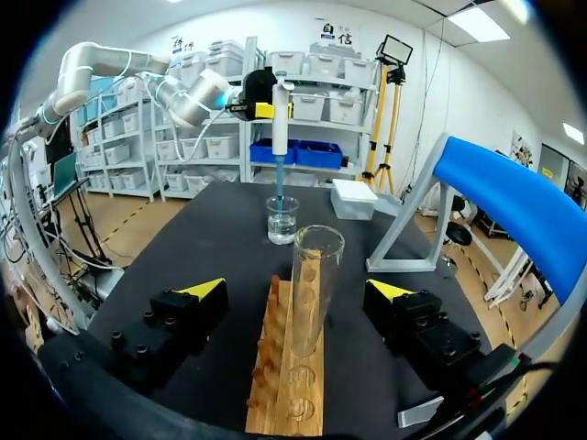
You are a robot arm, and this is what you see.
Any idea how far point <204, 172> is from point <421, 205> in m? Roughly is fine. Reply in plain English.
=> Around 2.9 meters, point to point.
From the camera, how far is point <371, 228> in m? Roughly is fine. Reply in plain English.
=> Close to 0.5 meters.
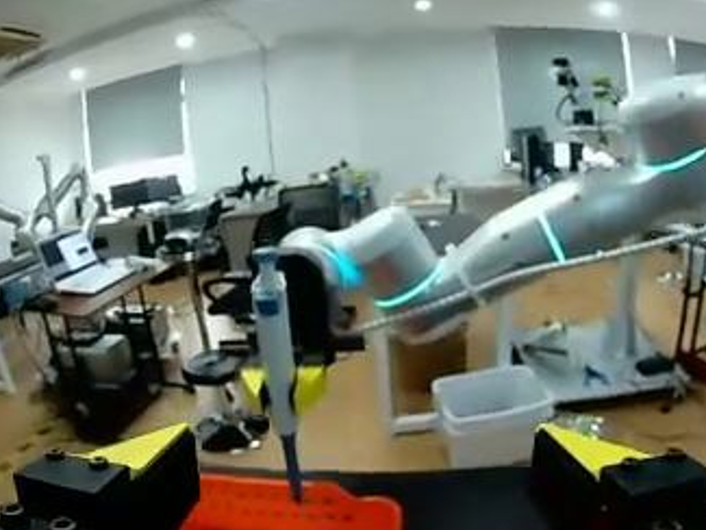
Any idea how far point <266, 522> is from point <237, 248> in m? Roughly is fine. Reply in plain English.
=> Around 3.4 meters, point to point.
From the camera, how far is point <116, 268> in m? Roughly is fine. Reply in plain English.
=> Close to 2.1 meters.
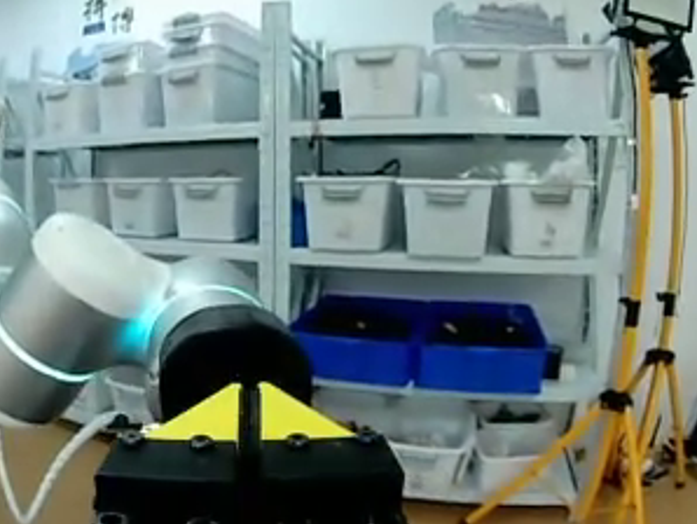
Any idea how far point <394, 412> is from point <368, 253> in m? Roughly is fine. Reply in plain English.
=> Around 0.7 meters, point to point.
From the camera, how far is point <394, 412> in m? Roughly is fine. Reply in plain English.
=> Close to 1.9 meters.
